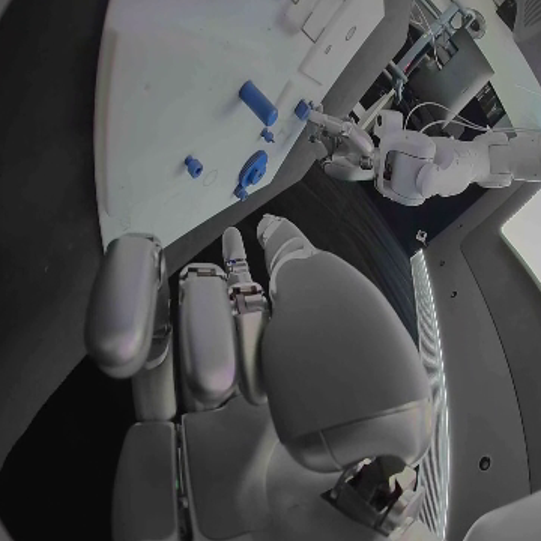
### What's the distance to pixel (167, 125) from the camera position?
4.7 inches

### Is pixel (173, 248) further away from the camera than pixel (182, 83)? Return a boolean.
True

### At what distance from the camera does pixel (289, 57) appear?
6.9 inches

